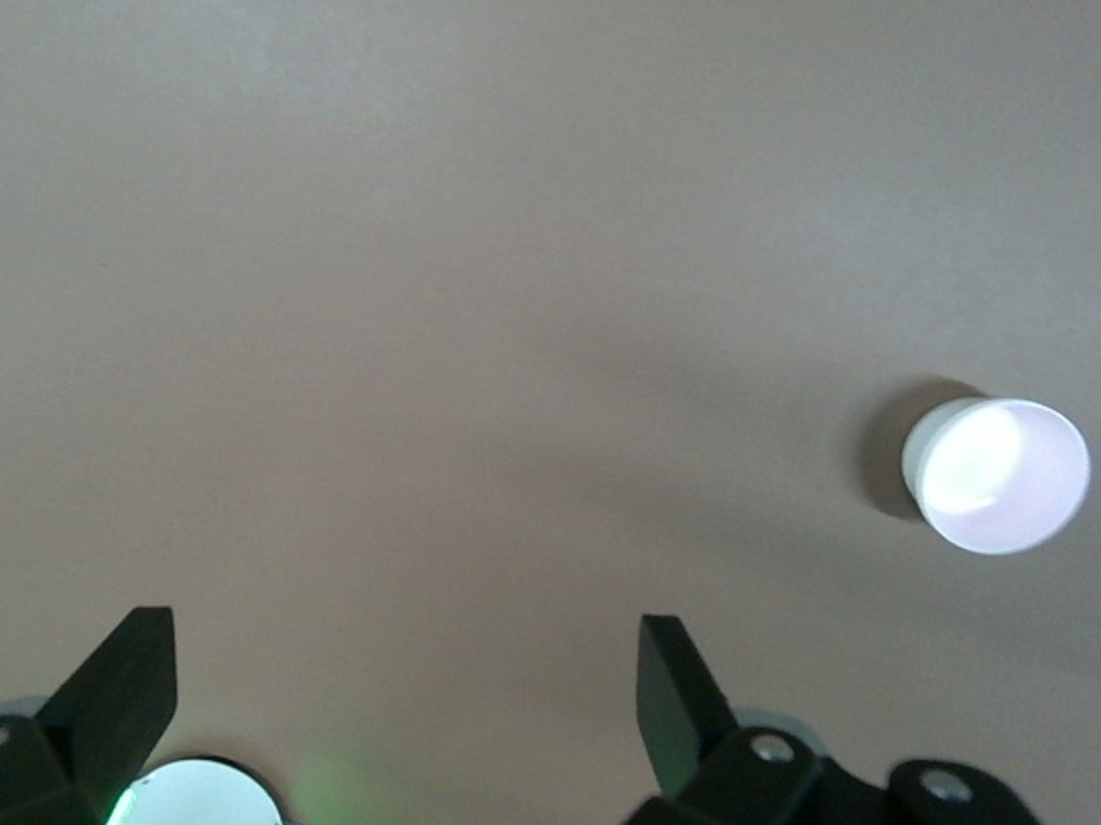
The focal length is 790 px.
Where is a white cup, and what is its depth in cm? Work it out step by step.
Position in the image: (994, 466)
Endpoints: (996, 399), (996, 553)
Size in pixels = 553 - 399 = 154 px
Physical size: about 11.9 cm
Distance = focal length * physical size / size in pixels = 790 * 11.9 / 154 = 61.0 cm
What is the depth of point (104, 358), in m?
0.631
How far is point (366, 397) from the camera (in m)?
0.630
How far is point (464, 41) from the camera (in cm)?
56.9
